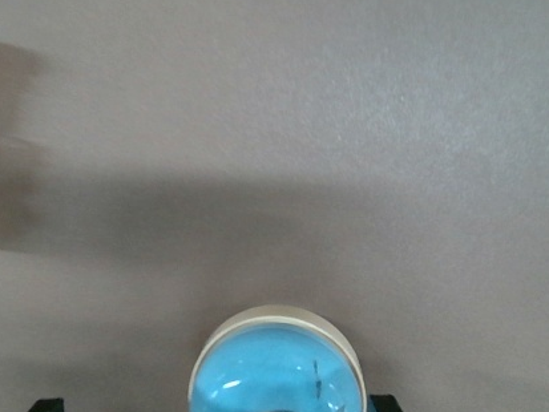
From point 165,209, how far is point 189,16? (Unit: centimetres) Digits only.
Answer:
7.0
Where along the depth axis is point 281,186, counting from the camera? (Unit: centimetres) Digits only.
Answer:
18.7
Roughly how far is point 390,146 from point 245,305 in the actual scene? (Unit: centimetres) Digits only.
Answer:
7.8
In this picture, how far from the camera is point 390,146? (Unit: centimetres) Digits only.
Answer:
18.3
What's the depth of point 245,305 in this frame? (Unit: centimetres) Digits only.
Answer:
19.2
